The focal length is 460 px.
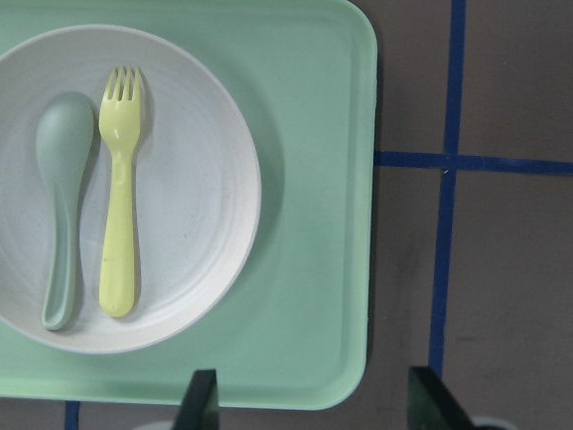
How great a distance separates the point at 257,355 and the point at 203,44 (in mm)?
208

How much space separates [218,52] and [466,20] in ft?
0.54

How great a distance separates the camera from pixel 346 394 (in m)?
0.29

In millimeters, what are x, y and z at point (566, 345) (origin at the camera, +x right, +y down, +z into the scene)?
(188, 87, 310)

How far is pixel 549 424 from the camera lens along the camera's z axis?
1.018ft

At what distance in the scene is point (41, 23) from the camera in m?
0.30

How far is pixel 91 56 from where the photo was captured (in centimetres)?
29.1

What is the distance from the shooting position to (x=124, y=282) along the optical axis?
0.967 feet

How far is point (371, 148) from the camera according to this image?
0.994 feet

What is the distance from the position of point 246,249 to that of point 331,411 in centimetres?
12.7

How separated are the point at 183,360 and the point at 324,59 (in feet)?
0.72

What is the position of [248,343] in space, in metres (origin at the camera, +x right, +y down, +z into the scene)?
(-0.025, 0.085, 0.305)

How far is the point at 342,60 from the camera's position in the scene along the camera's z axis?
305 mm

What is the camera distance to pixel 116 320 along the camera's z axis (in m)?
0.30

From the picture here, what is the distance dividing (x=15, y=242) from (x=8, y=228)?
1.0 centimetres

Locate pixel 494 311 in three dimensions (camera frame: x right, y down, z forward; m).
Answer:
(0.139, 0.064, 0.309)

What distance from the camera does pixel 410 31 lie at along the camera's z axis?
0.31 m

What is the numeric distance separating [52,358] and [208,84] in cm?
20.8
